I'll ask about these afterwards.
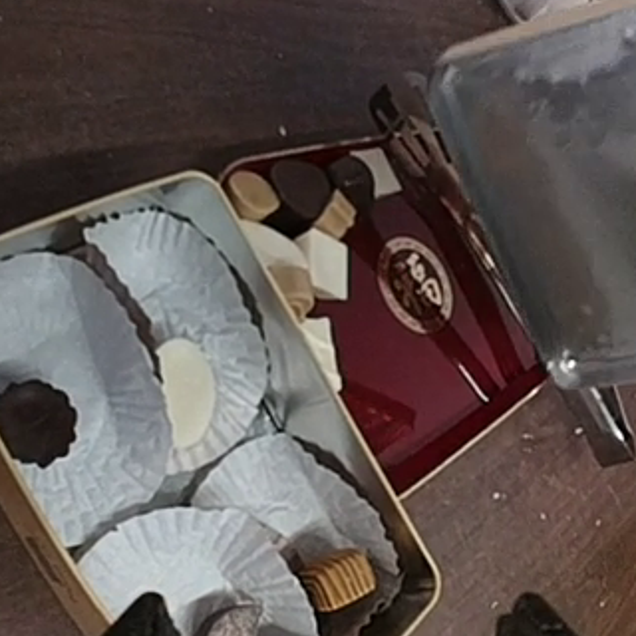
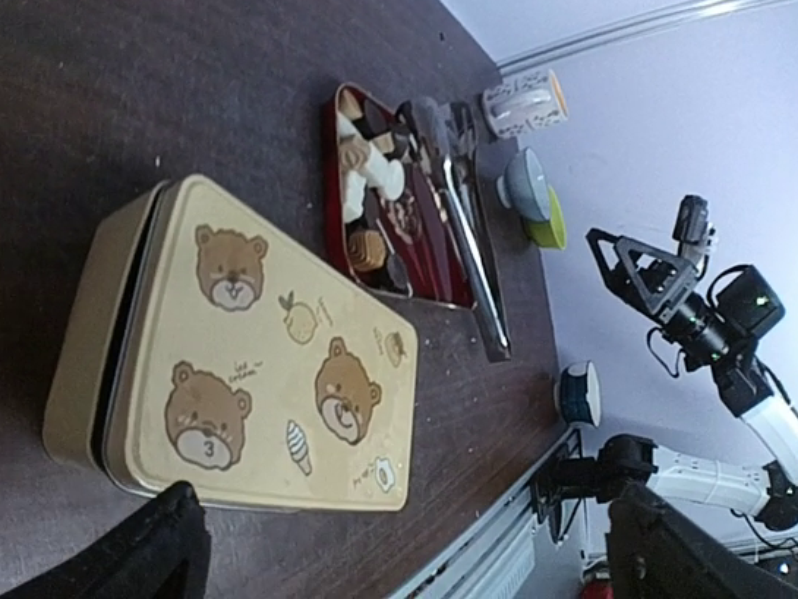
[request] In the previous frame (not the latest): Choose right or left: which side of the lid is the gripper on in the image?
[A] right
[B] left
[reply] B
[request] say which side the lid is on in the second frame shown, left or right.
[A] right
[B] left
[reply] B
